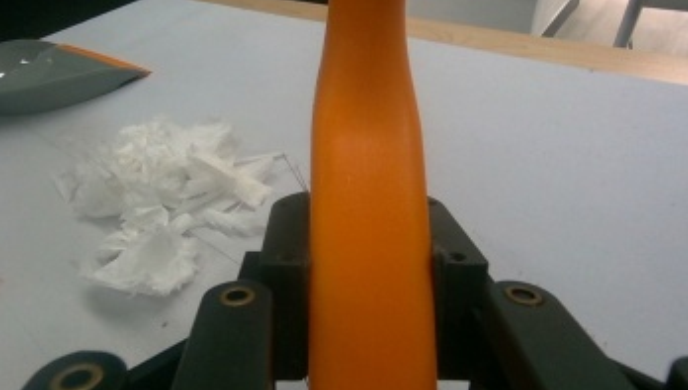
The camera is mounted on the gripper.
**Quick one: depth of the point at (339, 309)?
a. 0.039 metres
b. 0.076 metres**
b. 0.076 metres

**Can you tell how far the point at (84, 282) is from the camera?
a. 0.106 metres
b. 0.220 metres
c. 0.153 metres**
b. 0.220 metres

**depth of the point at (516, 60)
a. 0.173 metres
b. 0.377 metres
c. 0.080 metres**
b. 0.377 metres

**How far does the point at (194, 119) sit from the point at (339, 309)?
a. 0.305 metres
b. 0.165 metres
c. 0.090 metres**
a. 0.305 metres

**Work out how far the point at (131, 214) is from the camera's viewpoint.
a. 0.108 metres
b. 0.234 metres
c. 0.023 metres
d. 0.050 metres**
b. 0.234 metres

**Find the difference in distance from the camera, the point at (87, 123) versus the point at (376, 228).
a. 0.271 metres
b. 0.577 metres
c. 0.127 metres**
a. 0.271 metres

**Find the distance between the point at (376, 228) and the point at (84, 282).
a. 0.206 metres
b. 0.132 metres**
a. 0.206 metres

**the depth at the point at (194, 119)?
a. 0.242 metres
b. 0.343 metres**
b. 0.343 metres

